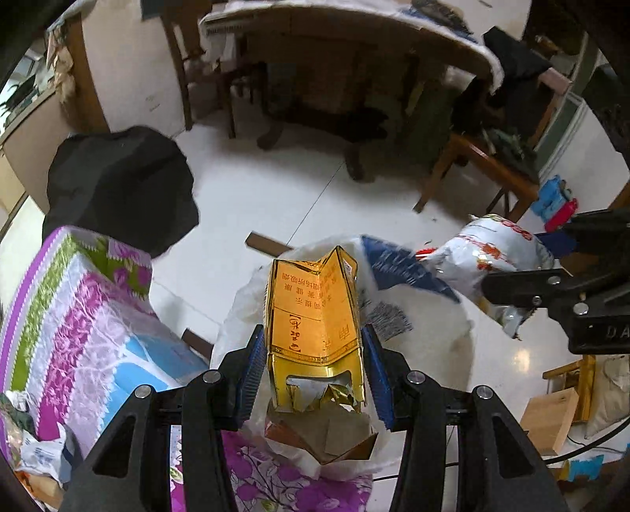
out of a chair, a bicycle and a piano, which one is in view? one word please chair
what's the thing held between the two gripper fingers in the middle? an open shiny gold carton
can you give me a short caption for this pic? A robot gripper holds a shiny gold carton over a plastic bag in a cluttered room.
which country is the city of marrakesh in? Marrakesh is in Morocco.
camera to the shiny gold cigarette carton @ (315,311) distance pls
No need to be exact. approximately 12 centimeters
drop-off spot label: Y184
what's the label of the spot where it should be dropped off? it's Y184
